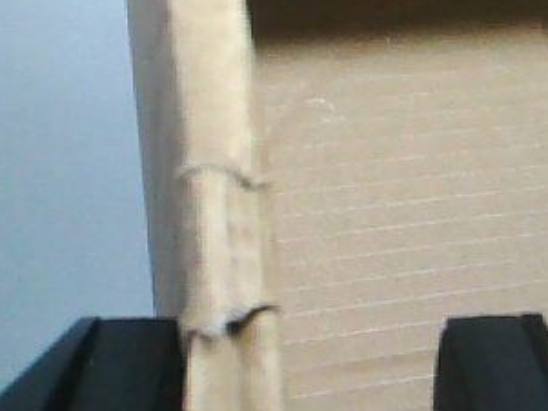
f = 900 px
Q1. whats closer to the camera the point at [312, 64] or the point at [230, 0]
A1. the point at [230, 0]

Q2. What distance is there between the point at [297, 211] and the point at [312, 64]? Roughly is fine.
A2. around 6 cm

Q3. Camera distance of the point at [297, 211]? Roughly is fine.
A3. around 31 cm

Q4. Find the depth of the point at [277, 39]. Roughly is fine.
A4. around 34 cm

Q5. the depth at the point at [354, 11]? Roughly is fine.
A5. around 34 cm

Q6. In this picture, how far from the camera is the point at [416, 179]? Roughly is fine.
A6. around 32 cm

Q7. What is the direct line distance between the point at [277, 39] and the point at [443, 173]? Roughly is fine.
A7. around 8 cm

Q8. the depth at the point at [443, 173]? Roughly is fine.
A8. around 32 cm

